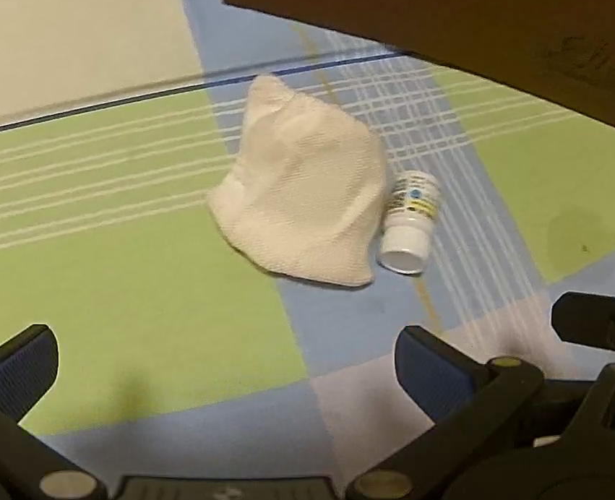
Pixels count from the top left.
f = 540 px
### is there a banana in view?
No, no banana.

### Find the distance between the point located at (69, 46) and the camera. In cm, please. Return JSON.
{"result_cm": 28.7}

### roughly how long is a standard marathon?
A marathon is about 42.2 km long.

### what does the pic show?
A crumpled off-white cloth and a small white bottle with a label lie on a green and blue patterned surface, with dark gripper fingers along the bottom.

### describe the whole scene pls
A wrist or gripper camera looks down at a surface with green, blue and pale blocks and white stripes. A crumpled off-white cloth sits near the middle with a small white labelled bottle lying to its right. Black gripper parts show along the bottom, and a brown object covers the top right corner.

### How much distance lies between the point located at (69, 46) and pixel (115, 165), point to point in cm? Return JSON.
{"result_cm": 9.3}

